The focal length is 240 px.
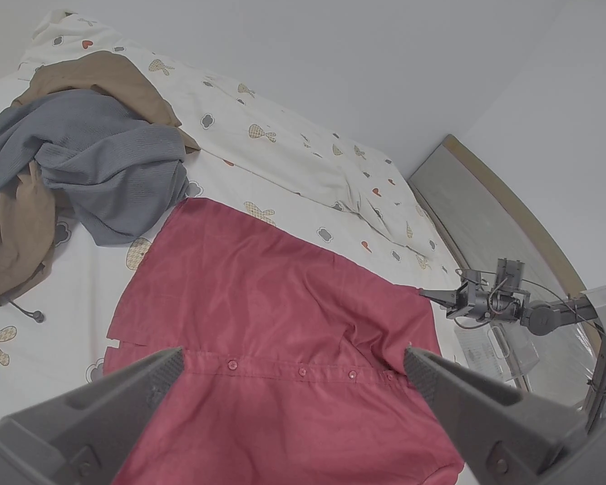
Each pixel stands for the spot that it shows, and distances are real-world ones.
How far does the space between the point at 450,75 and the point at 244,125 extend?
3.727 feet

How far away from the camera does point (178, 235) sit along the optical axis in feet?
1.14

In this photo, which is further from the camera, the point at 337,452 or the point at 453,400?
the point at 337,452

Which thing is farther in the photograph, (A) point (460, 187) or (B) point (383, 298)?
(A) point (460, 187)

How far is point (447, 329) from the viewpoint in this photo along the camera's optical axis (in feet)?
2.01

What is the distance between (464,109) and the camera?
1.12 meters

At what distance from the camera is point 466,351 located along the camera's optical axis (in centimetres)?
60.2

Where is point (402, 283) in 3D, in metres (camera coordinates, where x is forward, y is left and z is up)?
(0.640, -0.283, -0.115)

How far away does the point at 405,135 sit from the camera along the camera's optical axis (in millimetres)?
1203

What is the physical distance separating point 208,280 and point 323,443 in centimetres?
28.3

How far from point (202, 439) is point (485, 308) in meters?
0.50

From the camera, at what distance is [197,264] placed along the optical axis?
33.7 cm

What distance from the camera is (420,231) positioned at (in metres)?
0.81

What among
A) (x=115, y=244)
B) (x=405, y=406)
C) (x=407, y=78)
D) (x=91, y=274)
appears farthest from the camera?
(x=407, y=78)

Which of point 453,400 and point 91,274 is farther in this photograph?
point 91,274

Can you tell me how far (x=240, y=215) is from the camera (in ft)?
1.45

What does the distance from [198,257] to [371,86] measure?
3.547 ft

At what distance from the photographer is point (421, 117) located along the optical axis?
1127 millimetres

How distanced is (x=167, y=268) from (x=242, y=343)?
15.1 cm

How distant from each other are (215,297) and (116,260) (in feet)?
0.51

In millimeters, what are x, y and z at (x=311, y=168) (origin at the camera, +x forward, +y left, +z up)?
(655, -26, 211)

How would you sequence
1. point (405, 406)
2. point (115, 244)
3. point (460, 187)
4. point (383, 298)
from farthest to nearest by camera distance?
1. point (460, 187)
2. point (383, 298)
3. point (405, 406)
4. point (115, 244)

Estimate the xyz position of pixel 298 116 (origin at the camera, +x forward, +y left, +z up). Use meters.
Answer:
(0.922, 0.017, 0.535)
